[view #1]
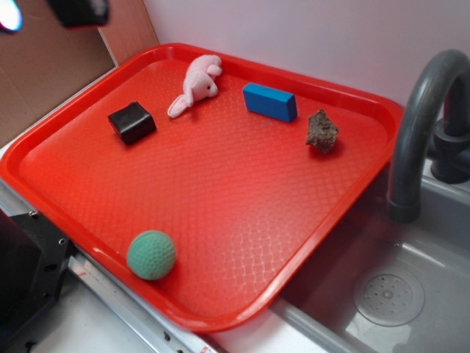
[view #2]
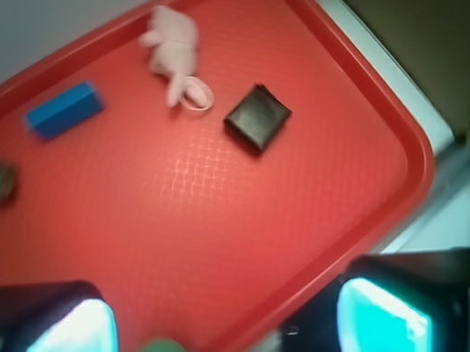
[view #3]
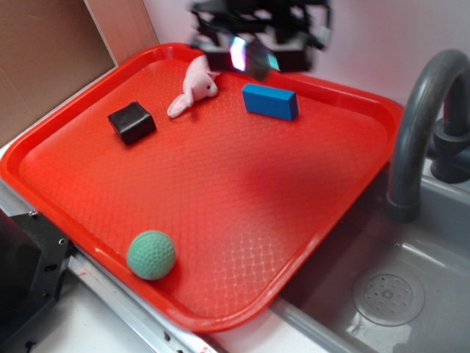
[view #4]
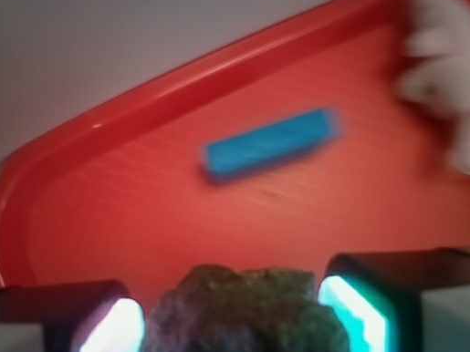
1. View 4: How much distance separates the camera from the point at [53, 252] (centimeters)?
19.1 cm, roughly.
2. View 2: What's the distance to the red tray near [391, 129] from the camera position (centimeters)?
I'd say 31.2 cm.
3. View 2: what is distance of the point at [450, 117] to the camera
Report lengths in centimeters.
Close to 32.1 cm.
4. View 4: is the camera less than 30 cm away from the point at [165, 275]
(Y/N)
Y.
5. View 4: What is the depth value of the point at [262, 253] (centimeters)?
About 19.1 cm from the camera.
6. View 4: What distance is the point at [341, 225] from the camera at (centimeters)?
Somewhere near 19.3 cm.
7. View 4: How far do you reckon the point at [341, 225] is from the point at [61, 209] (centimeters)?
Looks like 18.4 cm.
